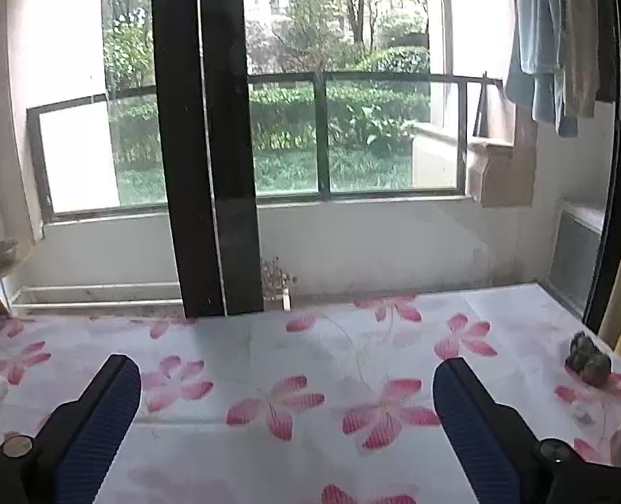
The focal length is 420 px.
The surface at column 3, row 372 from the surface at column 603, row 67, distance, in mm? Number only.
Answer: 1600
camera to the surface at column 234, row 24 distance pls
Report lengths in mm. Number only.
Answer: 517
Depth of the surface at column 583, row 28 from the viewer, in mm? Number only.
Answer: 920
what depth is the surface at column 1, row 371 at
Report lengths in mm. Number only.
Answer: 445
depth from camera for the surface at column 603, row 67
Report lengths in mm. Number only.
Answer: 974
